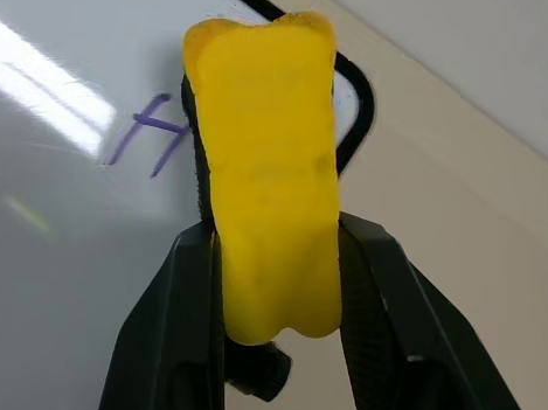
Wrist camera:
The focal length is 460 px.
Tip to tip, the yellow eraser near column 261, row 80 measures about 6.5 centimeters.
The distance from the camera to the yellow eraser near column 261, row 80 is 9.4 centimeters.
